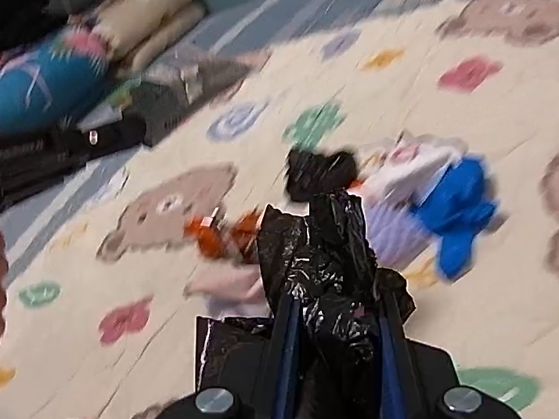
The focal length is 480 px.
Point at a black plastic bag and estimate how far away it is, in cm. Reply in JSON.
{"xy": [315, 174], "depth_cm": 48.2}
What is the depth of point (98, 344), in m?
0.465
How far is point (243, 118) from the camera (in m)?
0.797
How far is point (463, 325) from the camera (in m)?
0.320
